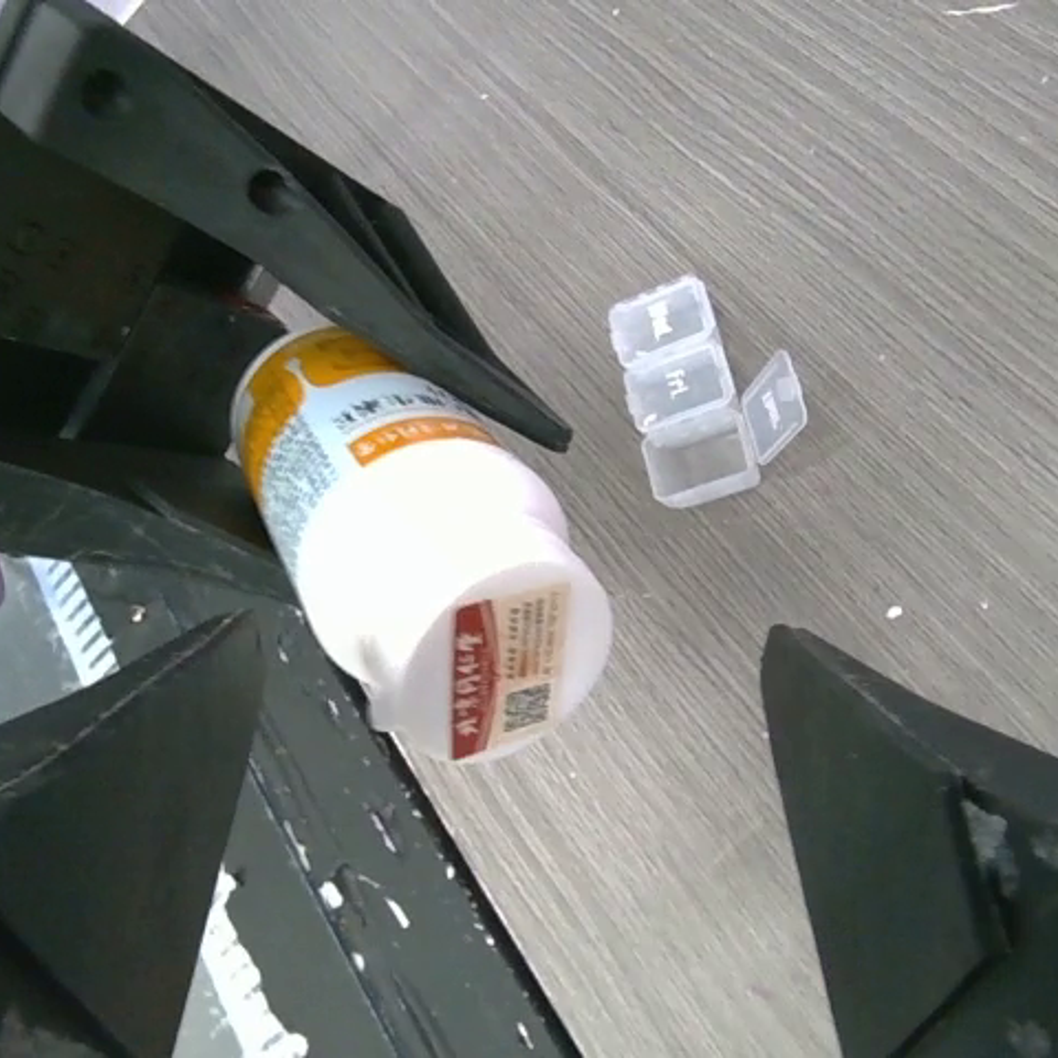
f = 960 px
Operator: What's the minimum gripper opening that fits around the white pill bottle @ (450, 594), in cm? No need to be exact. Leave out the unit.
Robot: 5
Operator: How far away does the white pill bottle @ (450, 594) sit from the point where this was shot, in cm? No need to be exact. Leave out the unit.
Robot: 14
